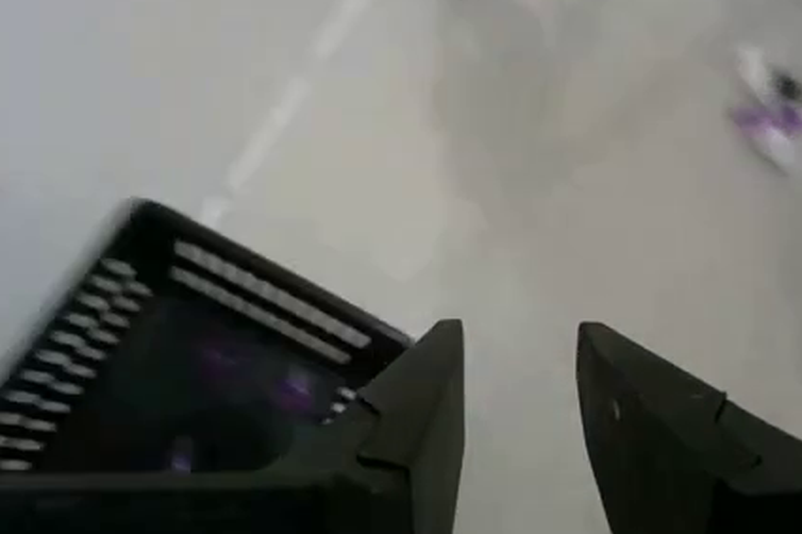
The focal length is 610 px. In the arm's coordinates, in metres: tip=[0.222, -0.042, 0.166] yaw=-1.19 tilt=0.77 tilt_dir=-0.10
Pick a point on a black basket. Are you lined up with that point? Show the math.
Black basket: pixel (163, 263)
Spot straight below the gripper: (329, 404)
Error right in the image ≈ -0.070 m
Error up in the image ≈ 0.048 m
Image right, in the arm's axes = (cos(yaw), sin(yaw)) = (cos(-1.19), sin(-1.19)) = (0.372, -0.928)
Image up, in the arm's axes = (-sin(yaw), cos(yaw)) = (0.928, 0.372)
Move = error right × image right + error up × image up = -0.070 × (0.372, -0.928) + 0.048 × (0.928, 0.372) = (0.019, 0.083) m
Goal = tip + move = (0.222, -0.042) + (0.019, 0.083) = (0.241, 0.041) m
Distance to move = √(0.019² + 0.083²) = 0.085 m
Lined up (within 0.02 m)? 0.085 ≥ 0.02, so no
